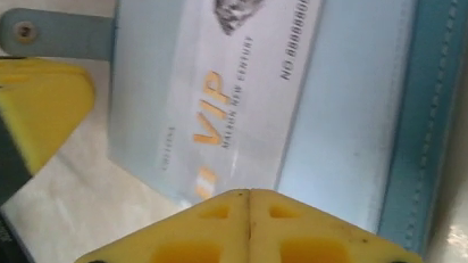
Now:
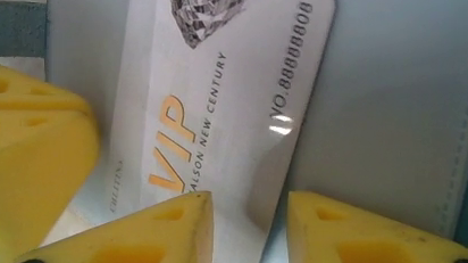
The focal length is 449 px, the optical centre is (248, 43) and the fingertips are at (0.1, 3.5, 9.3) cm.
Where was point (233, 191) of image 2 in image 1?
[255, 136]
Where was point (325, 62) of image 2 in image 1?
[318, 36]
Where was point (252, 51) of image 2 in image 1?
[269, 33]
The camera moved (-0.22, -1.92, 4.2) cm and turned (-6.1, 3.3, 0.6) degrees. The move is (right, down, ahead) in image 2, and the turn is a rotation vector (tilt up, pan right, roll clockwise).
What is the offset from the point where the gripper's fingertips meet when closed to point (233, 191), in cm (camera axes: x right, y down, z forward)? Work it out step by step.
Same point in image 1: (255, 136)
Lens distortion: small
Corrected for the turn = (255, 136) rotated by (6.1, -3.3, -0.6) degrees = (230, 87)
Parallax in y = 87 - 191 = -104 px
Pixels from centre = 87 - 43 = 44 px
Depth = (focal length * move down - pixels from centre * move ahead) / parallax = (449 * (-1.92) - 44 * 4.2) / (-104) = (-862.08 - 184.8) / (-104) = -1046.88 / (-104) = 10.1 cm
Right of the camera = (x - centre x) * depth / focal length = (233 - 248) * 10.1 / 449 = -0.3 cm
Down from the camera = (y - centre y) * depth / focal length = (191 - 43) * 10.1 / 449 = 3.3 cm
From the fingertips = (right, down, depth) - fingertips = (-0.3, 3.3, 10.1) - (0.1, 3.5, 9.3) = (-0.4, -0.2, 0.8) cm
Is that point where the fingertips would close? maybe
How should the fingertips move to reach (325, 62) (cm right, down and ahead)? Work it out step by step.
Same point in image 1: (318, 36)
Lens distortion: small
Corrected for the turn = (318, 36) rotated by (6.1, -3.3, -0.6) degrees = (292, -12)
Parallax in y = -12 - 62 = -74 px
Pixels from centre = -12 - 43 = -55 px
Depth = (focal length * move down - pixels from centre * move ahead) / parallax = (449 * (-1.92) - (-55) * 4.2) / (-74) = (-862.08 - (-231)) / (-74) = -631.08 / (-74) = 8.5 cm
Right of the camera = (x - centre x) * depth / focal length = (325 - 248) * 8.5 / 449 = 1.5 cm
Down from the camera = (y - centre y) * depth / focal length = (62 - 43) * 8.5 / 449 = 0.4 cm
From the fingertips = (right, down, depth) - fingertips = (1.5, 0.4, 8.5) - (0.1, 3.5, 9.3) = (1.4, -3.1, -0.8) cm
Is that point where the fingertips would close? no
